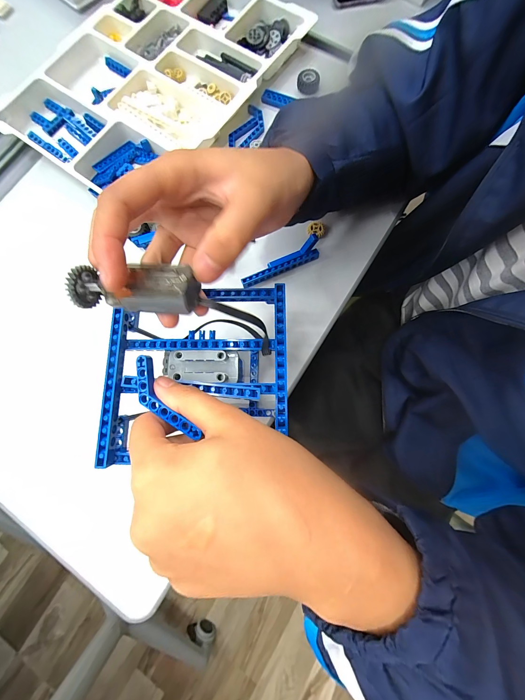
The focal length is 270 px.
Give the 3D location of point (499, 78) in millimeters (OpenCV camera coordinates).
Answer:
(172, -199, 188)

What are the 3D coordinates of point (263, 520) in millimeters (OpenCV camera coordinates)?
(0, 68, 117)

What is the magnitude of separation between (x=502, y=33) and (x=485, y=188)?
0.10 meters

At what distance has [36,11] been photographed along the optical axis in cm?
42.9

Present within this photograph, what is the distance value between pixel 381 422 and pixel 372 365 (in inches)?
2.97

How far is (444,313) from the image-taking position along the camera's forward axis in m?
0.33

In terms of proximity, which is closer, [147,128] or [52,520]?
[52,520]

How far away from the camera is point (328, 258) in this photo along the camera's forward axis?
1.057 feet

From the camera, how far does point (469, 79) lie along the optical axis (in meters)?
0.20

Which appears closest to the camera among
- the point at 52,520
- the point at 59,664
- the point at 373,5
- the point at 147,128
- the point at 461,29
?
the point at 461,29

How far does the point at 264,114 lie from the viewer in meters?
0.34

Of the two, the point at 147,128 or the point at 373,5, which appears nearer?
the point at 147,128

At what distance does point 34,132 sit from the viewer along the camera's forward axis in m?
0.34

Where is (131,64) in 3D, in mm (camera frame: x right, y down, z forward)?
(-188, -410, 350)

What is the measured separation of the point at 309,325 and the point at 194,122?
321 mm

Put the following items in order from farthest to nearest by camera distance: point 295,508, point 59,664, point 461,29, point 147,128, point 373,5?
point 59,664 → point 373,5 → point 147,128 → point 461,29 → point 295,508

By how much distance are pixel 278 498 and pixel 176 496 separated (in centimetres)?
4.2

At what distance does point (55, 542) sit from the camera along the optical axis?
0.28 metres

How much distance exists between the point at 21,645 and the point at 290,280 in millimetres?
1246

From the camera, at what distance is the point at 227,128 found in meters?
0.33

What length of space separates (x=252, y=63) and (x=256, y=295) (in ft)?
1.20

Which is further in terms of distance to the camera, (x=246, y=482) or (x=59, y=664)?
(x=59, y=664)

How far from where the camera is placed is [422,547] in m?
0.14
